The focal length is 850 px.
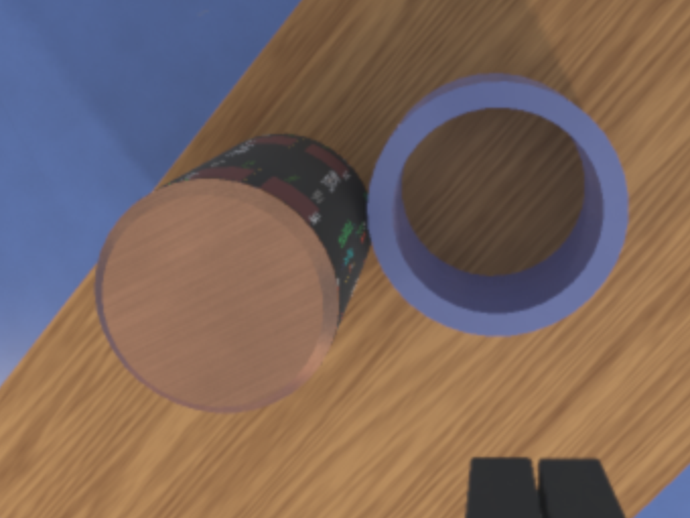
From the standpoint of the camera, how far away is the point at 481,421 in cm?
37.5

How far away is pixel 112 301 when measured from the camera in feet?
0.857

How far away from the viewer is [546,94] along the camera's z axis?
11.29 inches

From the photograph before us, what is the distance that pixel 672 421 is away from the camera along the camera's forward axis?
0.363m

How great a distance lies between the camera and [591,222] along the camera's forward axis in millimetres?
318

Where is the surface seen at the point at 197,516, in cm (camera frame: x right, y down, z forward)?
(-6.7, 11.9, 40.7)

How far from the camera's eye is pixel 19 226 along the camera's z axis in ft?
1.244

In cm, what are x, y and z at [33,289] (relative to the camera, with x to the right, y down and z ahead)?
(-13.4, 1.3, 38.7)

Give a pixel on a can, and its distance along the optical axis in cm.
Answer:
(236,273), 25.3 cm

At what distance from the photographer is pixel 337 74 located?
34.2cm

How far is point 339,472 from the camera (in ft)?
1.284
